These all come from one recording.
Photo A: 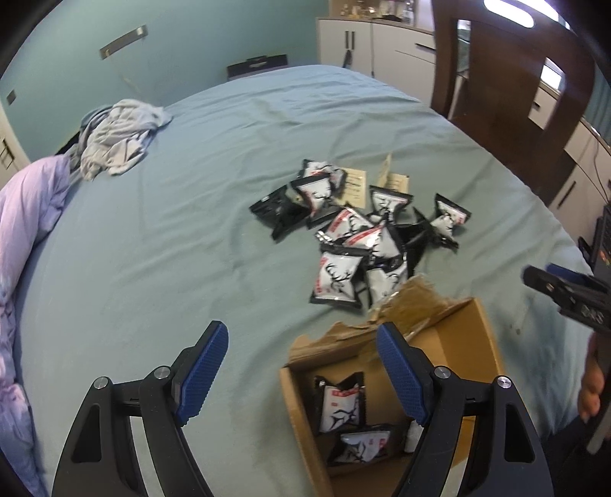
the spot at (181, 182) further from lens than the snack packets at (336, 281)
Yes.
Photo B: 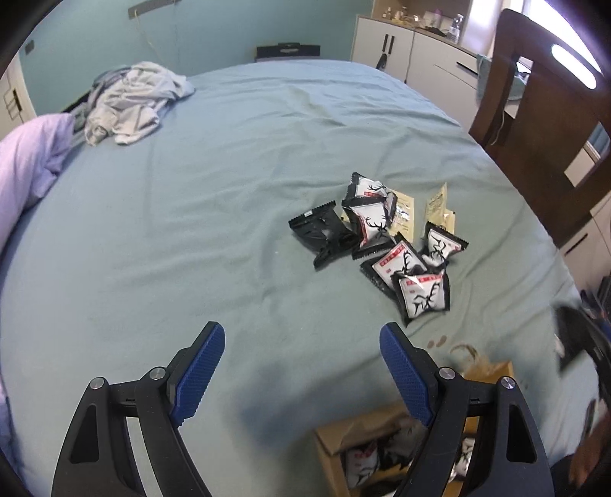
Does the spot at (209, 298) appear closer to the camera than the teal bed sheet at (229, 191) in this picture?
Yes.
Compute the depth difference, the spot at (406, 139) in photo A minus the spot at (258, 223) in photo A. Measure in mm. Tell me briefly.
It's 91 mm deeper.
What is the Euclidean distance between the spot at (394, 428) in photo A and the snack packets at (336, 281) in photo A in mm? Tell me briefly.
Just about 158 mm.
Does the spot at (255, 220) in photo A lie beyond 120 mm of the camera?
Yes.
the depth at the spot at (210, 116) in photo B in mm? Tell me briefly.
Around 379 mm.
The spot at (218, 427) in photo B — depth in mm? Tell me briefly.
Roughly 159 mm from the viewpoint.
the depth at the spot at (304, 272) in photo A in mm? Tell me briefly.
The depth is 259 mm.
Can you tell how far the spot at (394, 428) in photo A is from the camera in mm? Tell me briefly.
Looks like 170 mm.
